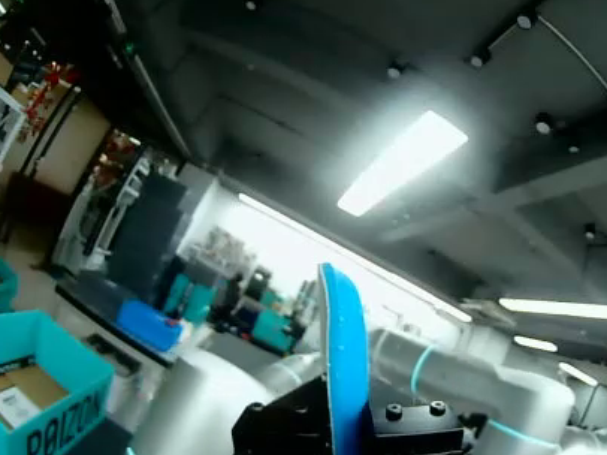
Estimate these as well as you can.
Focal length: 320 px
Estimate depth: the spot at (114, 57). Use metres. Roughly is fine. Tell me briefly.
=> The spot at (114, 57) is at a depth of 2.9 meters.
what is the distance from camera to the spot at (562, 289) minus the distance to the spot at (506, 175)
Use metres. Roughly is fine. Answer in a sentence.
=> Taking the spot at (506, 175) as the reference, the spot at (562, 289) is farther away by 0.7 meters.
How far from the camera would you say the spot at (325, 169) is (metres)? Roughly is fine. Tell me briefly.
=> The depth of the spot at (325, 169) is 3.9 meters.
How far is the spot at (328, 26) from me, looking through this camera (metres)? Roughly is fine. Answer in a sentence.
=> From the lens, the spot at (328, 26) is about 2.1 meters away.
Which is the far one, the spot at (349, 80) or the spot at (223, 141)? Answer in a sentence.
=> Of the two, the spot at (349, 80) and the spot at (223, 141), the farther is the spot at (223, 141).
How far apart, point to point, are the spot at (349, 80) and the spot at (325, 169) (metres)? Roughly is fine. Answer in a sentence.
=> The 3D distance between the spot at (349, 80) and the spot at (325, 169) comes to 1.6 meters.
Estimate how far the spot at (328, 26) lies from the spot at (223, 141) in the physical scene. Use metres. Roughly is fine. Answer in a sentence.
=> A string stretched from the spot at (223, 141) to the spot at (328, 26) would measure 3.0 meters.
